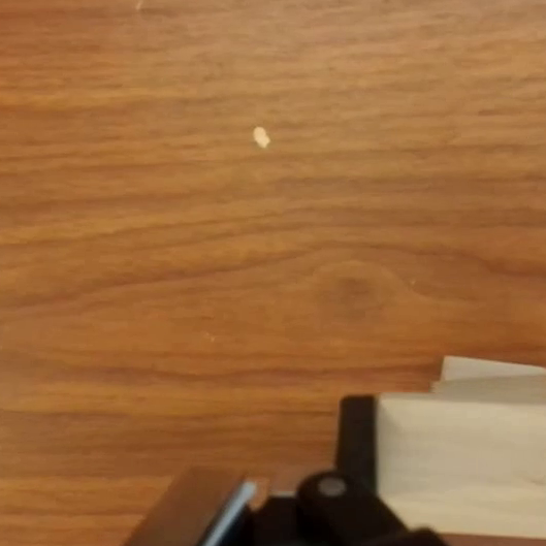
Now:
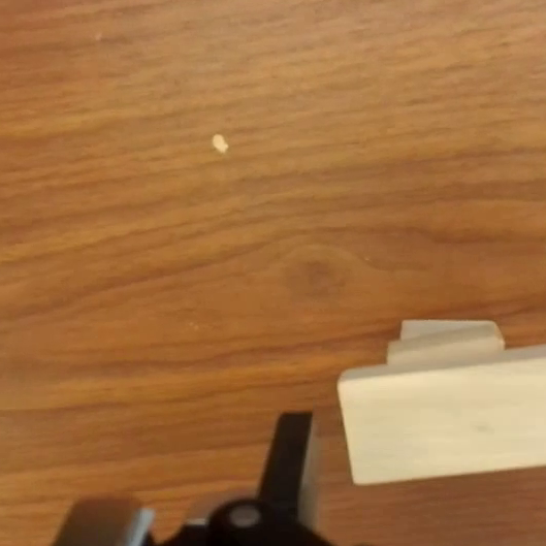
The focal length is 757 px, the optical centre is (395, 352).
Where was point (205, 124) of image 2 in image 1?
[248, 114]
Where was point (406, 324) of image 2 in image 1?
[448, 360]
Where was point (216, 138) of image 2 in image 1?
[257, 131]
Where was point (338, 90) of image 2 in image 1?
[400, 90]
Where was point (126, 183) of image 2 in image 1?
[152, 170]
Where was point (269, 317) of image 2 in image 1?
[295, 336]
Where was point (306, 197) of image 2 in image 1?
[350, 207]
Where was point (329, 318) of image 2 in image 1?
[362, 344]
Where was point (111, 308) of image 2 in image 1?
[120, 307]
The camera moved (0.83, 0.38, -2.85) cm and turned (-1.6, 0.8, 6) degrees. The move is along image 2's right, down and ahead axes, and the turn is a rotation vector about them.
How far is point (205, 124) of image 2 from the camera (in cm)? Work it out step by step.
Same point in image 1: (248, 114)
Lens distortion: small
With the camera's turn undone = (248, 114) rotated by (1.6, -0.8, -6) degrees = (210, 107)
Shift in y = 107 - 124 = -17 px
Pixels from centre = 107 - 352 = -245 px
Depth = (focal length * move down - pixels from centre * move ahead) / shift = (757 * 0.38 - (-245) * (-2.85)) / (-17) = (287.66 - 698.25) / (-17) = -410.59 / (-17) = 24.2 cm
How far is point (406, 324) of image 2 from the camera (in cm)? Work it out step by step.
Same point in image 1: (448, 360)
Lens distortion: small
With the camera's turn undone = (448, 360) rotated by (1.6, -0.8, -6) degrees = (437, 334)
Shift in x = 437 - 406 = 31 px
Pixels from centre = 437 - 395 = 42 px
Depth = (focal length * move right - pixels from centre * move ahead) / shift = (757 * 0.83 - 42 * (-2.85)) / 31 = (628.31 - (-119.7)) / 31 = 748.01 / 31 = 24.1 cm
